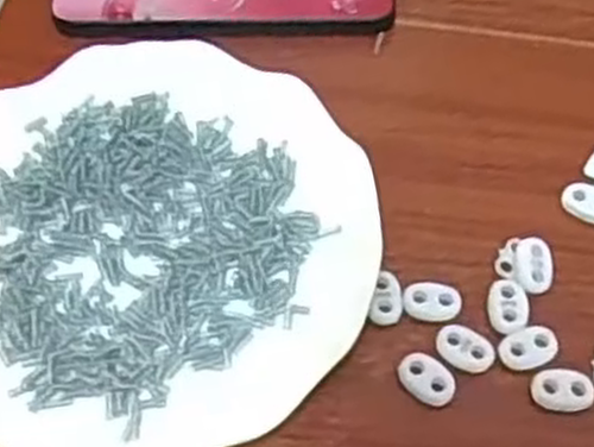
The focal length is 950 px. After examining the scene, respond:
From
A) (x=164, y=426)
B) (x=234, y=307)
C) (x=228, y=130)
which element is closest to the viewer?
(x=164, y=426)

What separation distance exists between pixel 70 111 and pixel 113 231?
6.0cm

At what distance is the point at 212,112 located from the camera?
0.413 metres

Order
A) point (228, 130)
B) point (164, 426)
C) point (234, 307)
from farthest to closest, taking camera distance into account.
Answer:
point (228, 130) → point (234, 307) → point (164, 426)

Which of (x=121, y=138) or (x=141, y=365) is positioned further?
(x=121, y=138)

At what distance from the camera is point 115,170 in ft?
1.326

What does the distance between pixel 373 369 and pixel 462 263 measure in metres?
0.061

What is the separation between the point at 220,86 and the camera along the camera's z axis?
0.416 metres

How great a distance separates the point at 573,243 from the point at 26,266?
223 mm

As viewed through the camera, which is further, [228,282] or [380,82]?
[380,82]

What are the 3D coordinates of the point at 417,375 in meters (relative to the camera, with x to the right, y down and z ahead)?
(0.046, 0.057, 0.360)

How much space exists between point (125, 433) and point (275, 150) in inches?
5.31

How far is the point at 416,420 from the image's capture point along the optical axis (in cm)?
35.4

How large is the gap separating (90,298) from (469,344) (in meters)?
0.150

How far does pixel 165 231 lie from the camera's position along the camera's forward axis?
1.288ft

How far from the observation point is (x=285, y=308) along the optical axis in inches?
14.50

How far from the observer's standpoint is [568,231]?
1.294 feet

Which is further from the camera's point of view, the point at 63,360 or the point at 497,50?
the point at 497,50

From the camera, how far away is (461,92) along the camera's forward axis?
0.431 m

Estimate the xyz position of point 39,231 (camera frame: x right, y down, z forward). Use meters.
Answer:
(-0.107, 0.003, 0.390)

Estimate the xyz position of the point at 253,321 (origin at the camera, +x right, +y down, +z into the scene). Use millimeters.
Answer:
(-17, 38, 368)

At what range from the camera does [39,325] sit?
366 millimetres

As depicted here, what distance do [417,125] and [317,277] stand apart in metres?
0.095
